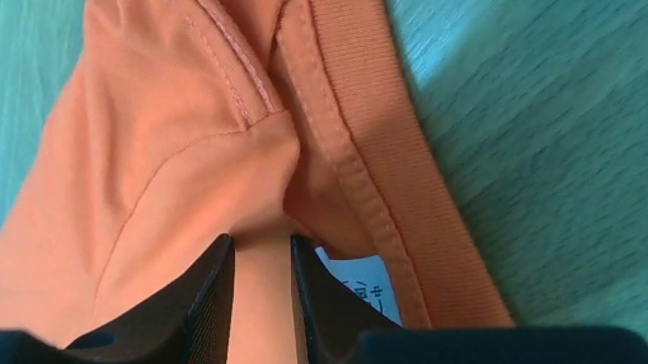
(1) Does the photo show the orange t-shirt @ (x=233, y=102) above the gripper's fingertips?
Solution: Yes.
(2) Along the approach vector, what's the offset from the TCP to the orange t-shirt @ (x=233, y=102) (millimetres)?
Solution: Along the tool axis, the orange t-shirt @ (x=233, y=102) sits beyond the tool tip by 28mm.
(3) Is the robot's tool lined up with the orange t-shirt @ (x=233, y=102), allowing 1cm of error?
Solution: No.
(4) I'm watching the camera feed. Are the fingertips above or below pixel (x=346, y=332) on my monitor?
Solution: The fingertips appear above pixel (x=346, y=332) in the photo.
